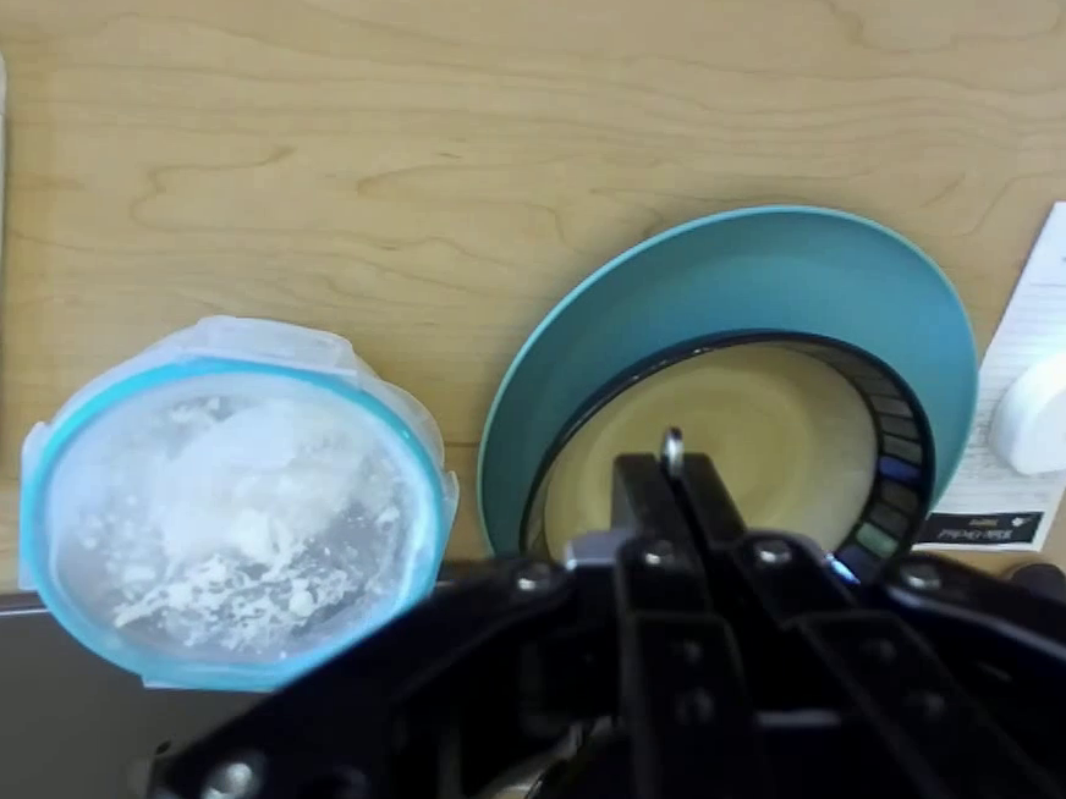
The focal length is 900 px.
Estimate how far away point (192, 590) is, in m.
0.371
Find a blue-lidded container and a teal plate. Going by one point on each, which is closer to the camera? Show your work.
Blue-lidded container: pixel (241, 484), depth ≈ 35.4 cm
Teal plate: pixel (774, 268), depth ≈ 43.1 cm
Depths: 35.4 < 43.1
Closer: blue-lidded container
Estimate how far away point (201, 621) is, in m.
0.379
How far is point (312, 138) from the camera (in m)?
0.367
